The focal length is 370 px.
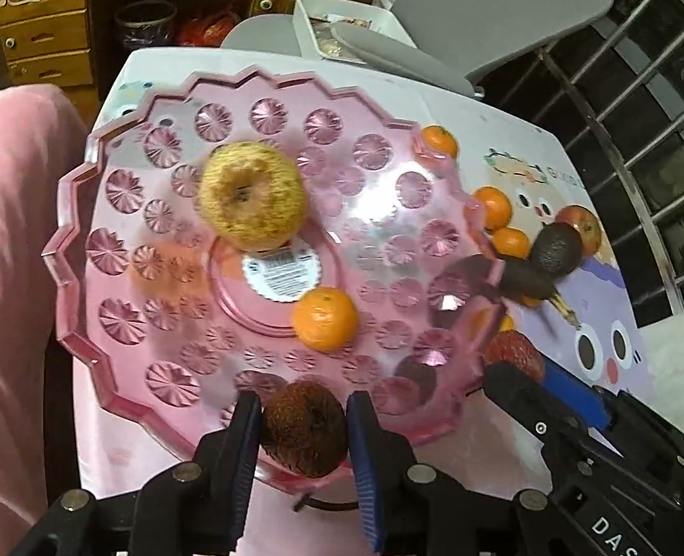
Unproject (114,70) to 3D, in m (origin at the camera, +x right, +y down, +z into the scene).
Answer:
(-0.816, -0.809, 1.060)

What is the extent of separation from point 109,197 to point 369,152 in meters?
0.192

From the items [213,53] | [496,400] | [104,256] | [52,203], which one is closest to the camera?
[496,400]

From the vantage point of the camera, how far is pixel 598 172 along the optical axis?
603 millimetres

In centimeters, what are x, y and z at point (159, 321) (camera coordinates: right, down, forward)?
(-10.2, 2.3, 19.1)

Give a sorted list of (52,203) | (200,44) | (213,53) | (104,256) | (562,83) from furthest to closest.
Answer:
(200,44) → (562,83) → (52,203) → (213,53) → (104,256)

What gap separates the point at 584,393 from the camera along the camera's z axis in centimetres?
14.9

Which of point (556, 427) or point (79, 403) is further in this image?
point (79, 403)

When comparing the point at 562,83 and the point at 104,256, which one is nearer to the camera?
the point at 104,256

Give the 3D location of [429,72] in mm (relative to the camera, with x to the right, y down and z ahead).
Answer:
(128, -286, 456)

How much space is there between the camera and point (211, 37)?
1079 millimetres

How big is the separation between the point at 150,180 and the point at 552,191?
0.496m

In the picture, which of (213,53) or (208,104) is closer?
(208,104)

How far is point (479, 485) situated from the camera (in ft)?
0.815

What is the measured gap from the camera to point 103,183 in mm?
183

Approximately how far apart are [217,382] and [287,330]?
6.8 cm

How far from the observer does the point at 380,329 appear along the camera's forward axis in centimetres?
24.9

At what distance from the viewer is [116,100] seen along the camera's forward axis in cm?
27.5

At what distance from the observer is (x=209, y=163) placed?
21.3cm

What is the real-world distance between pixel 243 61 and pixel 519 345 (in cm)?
37.5

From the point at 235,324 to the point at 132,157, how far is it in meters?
0.128

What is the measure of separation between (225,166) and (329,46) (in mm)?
567

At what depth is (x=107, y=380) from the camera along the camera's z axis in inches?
5.23
